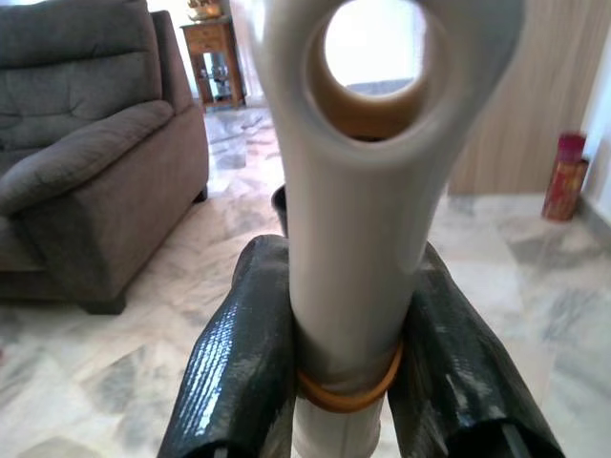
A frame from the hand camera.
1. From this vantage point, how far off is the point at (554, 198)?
~138.1 centimeters
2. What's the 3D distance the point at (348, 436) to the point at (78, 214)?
~111.6 centimeters
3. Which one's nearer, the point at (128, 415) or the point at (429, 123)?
The point at (429, 123)
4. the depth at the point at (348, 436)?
~8.6 centimeters
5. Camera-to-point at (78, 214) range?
~101.7 centimeters
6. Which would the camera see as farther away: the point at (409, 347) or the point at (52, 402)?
The point at (52, 402)
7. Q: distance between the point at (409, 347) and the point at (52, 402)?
~125.6 centimeters
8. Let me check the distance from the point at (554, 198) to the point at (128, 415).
~150.2 centimeters
